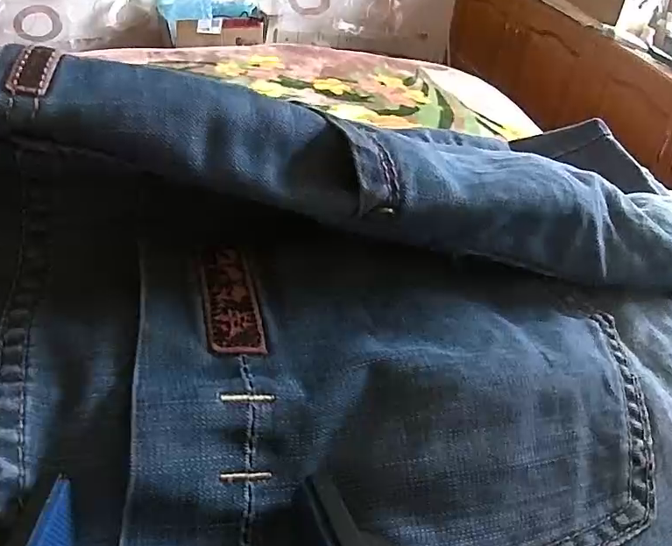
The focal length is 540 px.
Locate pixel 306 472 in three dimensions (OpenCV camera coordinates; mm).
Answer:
(-5, 44, 115)

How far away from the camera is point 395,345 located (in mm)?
146

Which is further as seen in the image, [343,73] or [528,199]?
[343,73]

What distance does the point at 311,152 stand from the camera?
14.0 cm

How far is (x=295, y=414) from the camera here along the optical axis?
0.407 ft

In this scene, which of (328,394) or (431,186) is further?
(431,186)

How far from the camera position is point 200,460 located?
0.357 feet

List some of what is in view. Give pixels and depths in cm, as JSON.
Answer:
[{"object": "box", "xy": [219, 24], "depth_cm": 155.8}]

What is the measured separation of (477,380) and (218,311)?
2.86 inches

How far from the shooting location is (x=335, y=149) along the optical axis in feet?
0.468

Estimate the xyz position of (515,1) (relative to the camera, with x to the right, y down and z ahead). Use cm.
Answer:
(71.6, -99.1, 173.1)

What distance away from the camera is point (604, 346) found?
0.171 meters

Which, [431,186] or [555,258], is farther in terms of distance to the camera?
[555,258]

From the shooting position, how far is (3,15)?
4.558ft

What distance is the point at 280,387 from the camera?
128 millimetres

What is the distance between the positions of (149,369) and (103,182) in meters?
0.060

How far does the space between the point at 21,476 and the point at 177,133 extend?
8.8 cm

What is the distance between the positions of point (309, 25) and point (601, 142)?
1.754 meters
